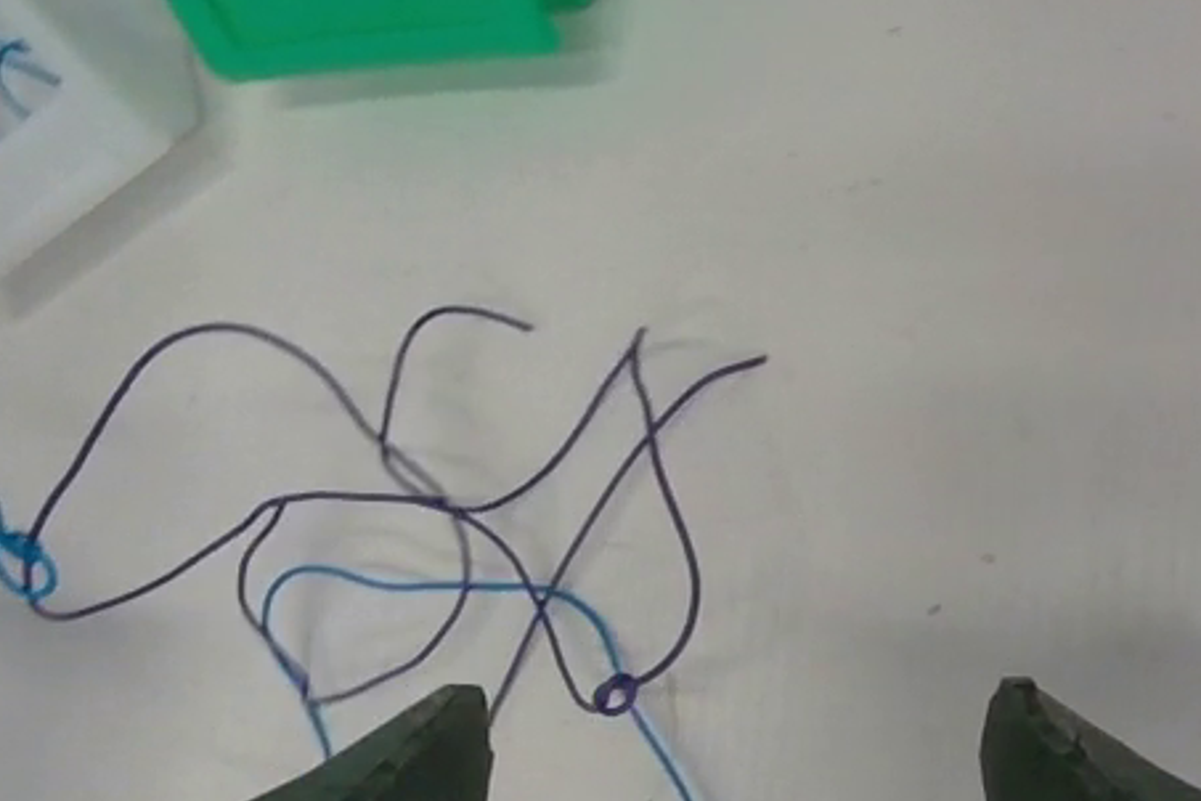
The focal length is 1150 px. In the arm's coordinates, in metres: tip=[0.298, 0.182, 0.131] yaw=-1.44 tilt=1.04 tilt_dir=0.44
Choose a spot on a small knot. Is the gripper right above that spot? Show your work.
Small knot: at (14, 555)
Spot straight below the gripper: (981, 685)
Offset right in the image: about -0.346 m
Offset up in the image: about 0.043 m
Image right, in the arm's axes = (cos(yaw), sin(yaw)) = (cos(-1.44), sin(-1.44)) = (0.130, -0.991)
Image up, in the arm's axes = (-sin(yaw), cos(yaw)) = (0.991, 0.130)
Move = offset right * image right + offset up * image up = -0.346 * (0.130, -0.991) + 0.043 * (0.991, 0.130) = (-0.002, 0.348) m
Goal = tip + move = (0.298, 0.182) + (-0.002, 0.348) = (0.296, 0.530) m
Length of the move = sqrt((-0.002)^2 + 0.348^2) = 0.348 m
Lined up (within 0.02 m)? 0.348 >= 0.02, so no
